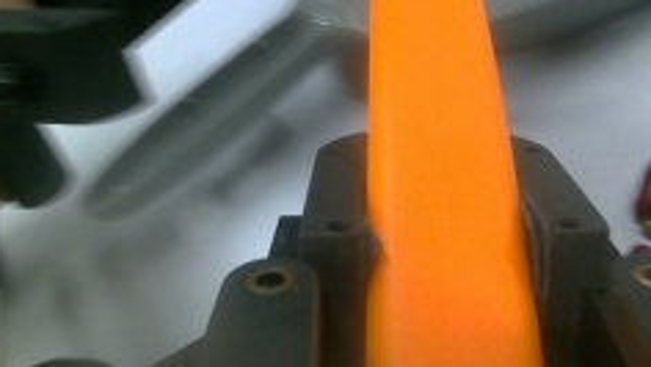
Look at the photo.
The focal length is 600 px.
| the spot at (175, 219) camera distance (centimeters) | 24.8 |
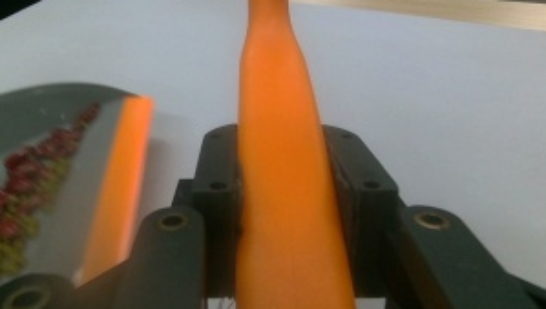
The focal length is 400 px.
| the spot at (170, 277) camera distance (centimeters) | 5.7 |
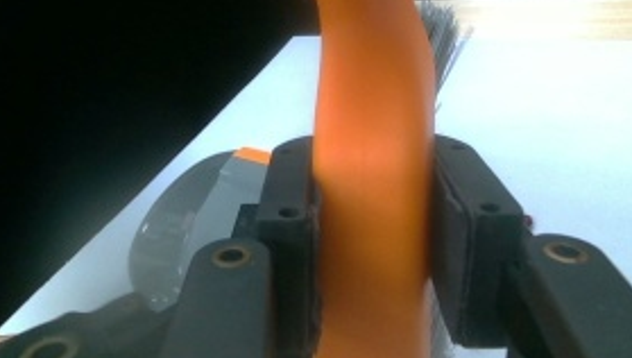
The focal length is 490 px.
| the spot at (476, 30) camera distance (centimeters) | 43.9 |
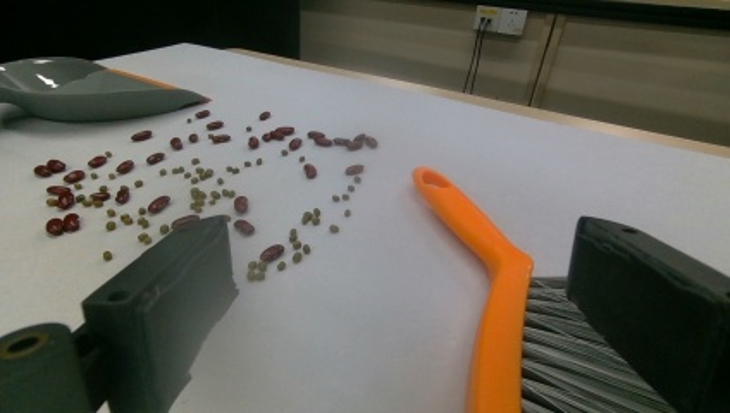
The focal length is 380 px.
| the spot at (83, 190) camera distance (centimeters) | 25.0 |
